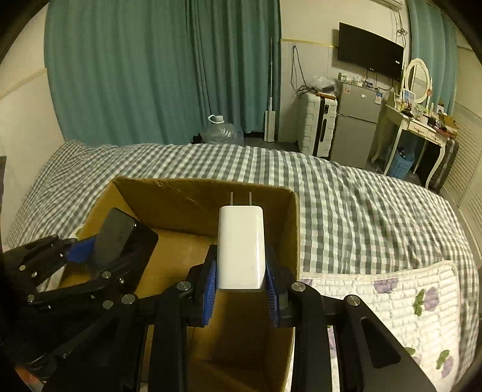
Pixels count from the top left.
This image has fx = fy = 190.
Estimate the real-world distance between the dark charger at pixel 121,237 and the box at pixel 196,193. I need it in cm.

8.9 centimetres.

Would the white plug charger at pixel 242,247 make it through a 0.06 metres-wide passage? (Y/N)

Y.

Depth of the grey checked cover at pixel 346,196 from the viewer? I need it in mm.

297 millimetres.

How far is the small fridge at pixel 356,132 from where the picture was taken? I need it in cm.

133.2 centimetres.

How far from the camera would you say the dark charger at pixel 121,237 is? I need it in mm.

123 millimetres.

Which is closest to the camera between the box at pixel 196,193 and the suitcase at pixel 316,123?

The box.

